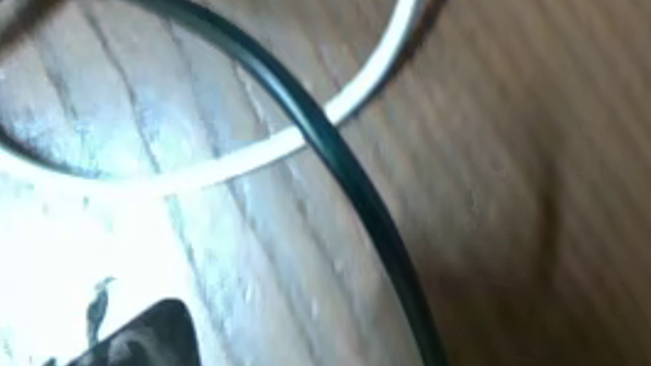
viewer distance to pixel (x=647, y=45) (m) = 0.130
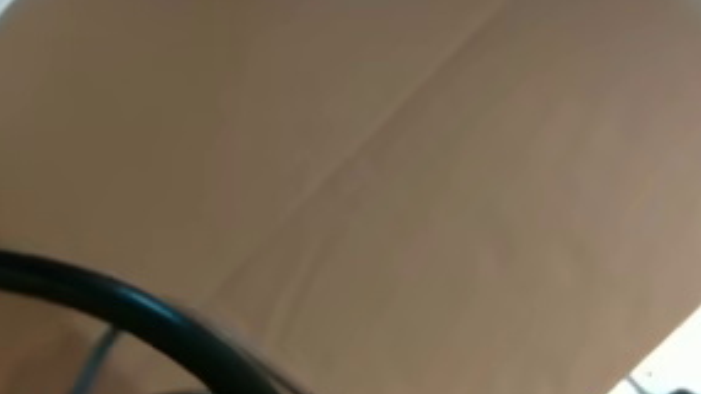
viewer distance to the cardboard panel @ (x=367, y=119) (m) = 0.922
